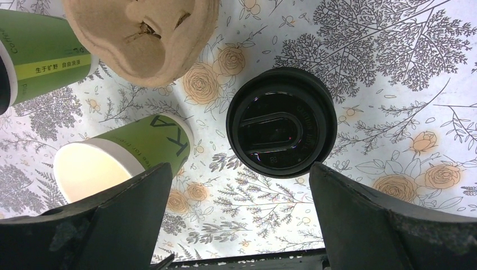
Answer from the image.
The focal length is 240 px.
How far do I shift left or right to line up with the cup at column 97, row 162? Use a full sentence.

Centering the tool tip on the cup at column 97, row 162 calls for a sideways translation of 0.107 m to the left.

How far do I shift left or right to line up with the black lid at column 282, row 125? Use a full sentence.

Centering the tool tip on the black lid at column 282, row 125 calls for a sideways translation of 0.033 m to the right.

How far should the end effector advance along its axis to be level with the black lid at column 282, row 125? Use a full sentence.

Moving straight along its axis, the tool tip reaches the level of the black lid at column 282, row 125 after 0.045 m.

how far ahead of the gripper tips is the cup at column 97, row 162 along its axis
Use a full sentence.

The cup at column 97, row 162 lies ahead of the gripper tips, along the gripper axis, by 0.020 m.

